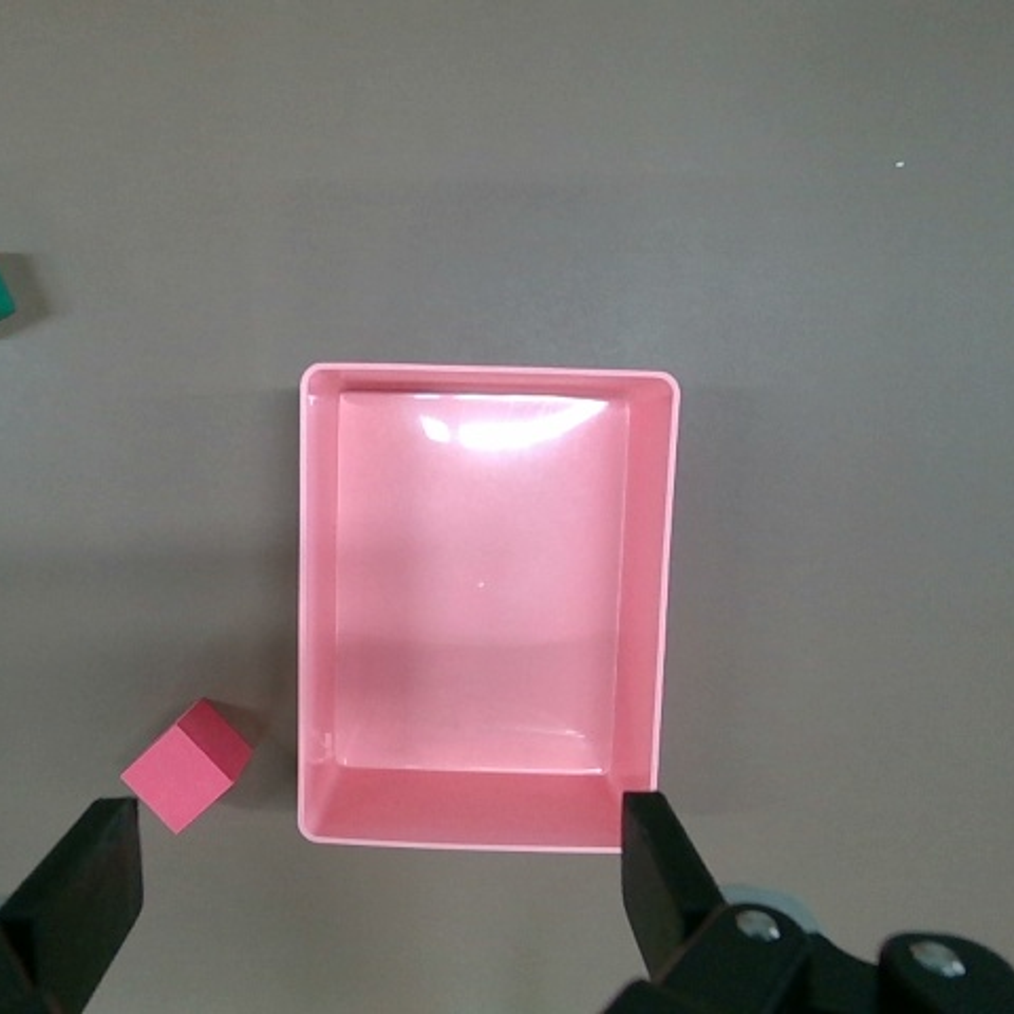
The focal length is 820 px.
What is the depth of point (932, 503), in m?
0.614
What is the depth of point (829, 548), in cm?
62.0
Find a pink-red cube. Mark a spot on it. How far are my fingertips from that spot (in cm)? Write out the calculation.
Where the fingertips would meet: pixel (381, 808), depth ≈ 16.4 cm
Pink-red cube: pixel (193, 761), depth ≈ 58.9 cm
Ahead = object depth - fingertip depth = 58.9 - 16.4 = 42.5 cm
Right of the fingertips ≈ -16.4 cm
Down from the fingertips ≈ 12.2 cm
Distance = √(ahead² + right² + down²) = √(42.5² + (-16.4)² + 12.2²) = 47.2 cm
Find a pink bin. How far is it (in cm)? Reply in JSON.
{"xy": [484, 505], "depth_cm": 62.3}
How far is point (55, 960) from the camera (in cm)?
11.7
